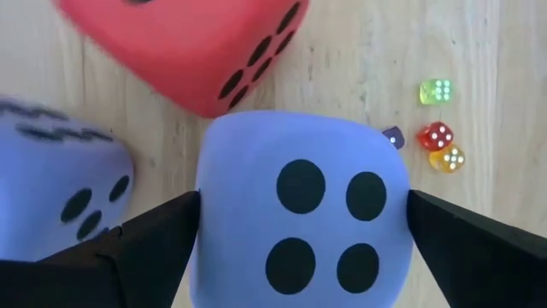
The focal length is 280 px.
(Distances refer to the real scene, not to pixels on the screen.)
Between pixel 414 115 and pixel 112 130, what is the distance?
0.158 m

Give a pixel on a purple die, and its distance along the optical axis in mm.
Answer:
[302, 214], 87 mm

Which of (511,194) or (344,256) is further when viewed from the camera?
(511,194)

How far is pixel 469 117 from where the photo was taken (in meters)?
0.147

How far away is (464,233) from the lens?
7.7 cm

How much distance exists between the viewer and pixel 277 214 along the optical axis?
0.086 meters

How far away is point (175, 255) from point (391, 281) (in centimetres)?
7.1

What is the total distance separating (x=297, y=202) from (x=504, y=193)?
5.38 inches

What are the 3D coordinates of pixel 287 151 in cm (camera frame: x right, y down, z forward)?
(0.4, -0.1, 8.8)

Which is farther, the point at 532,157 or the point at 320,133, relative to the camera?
the point at 532,157

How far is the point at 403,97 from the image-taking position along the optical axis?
145 mm

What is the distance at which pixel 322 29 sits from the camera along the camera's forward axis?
0.140 meters

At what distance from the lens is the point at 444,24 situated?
140 mm

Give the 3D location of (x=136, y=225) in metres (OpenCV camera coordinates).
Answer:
(-0.038, 0.019, 0.076)

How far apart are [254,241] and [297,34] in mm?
105

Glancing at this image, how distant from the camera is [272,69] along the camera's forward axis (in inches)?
5.62

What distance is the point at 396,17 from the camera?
0.140m

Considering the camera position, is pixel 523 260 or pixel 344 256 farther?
pixel 344 256
